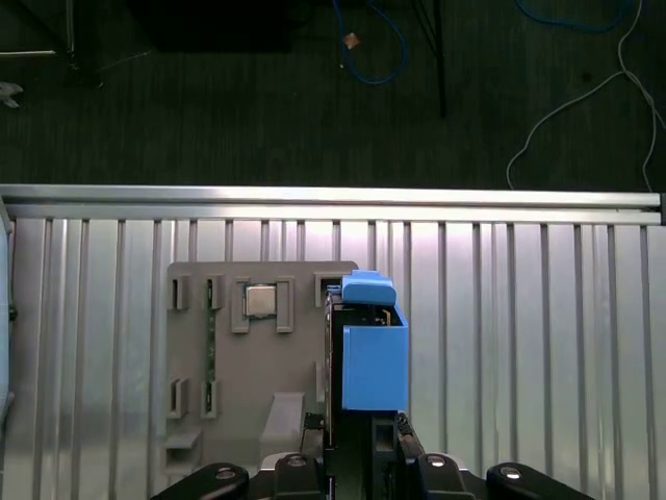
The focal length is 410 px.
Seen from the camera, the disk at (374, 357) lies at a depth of 4.8 inches.
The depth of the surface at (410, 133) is 51.2 inches.
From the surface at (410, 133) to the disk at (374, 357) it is 50.0 inches.
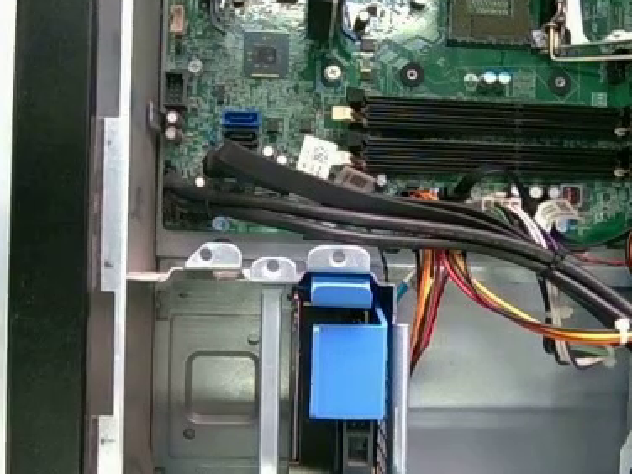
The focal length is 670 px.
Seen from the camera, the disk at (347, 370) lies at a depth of 7.1 inches.
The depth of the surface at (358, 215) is 9.9 inches.
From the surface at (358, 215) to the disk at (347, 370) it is 3.3 inches.
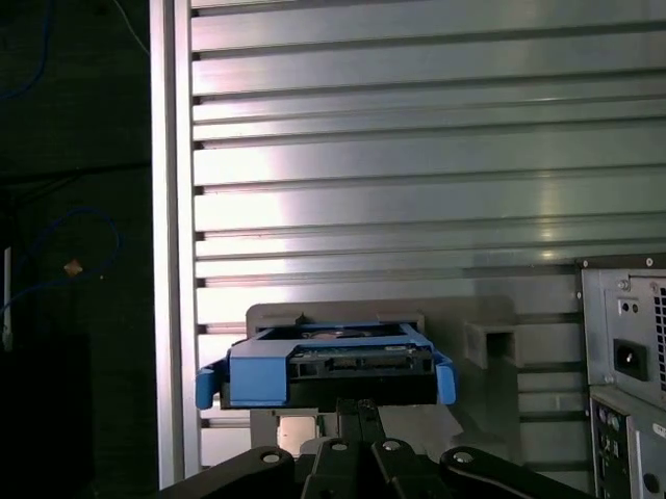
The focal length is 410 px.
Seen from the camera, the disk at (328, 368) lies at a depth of 7.4 inches.
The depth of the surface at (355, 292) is 13.4 inches.
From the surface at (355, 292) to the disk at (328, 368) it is 6.1 inches.
